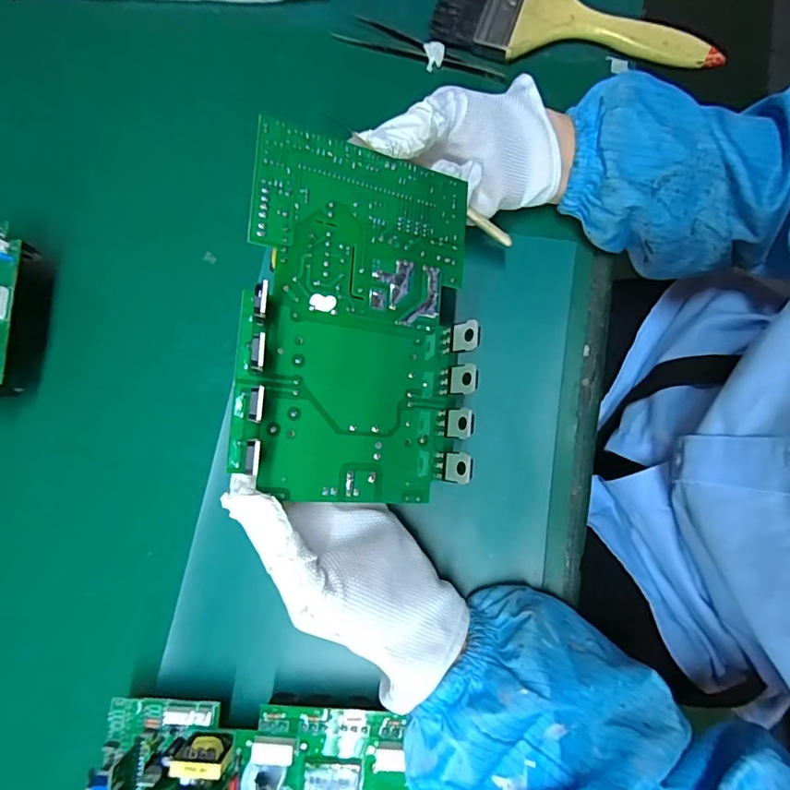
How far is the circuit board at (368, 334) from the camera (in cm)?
25.1
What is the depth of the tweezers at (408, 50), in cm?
38.9
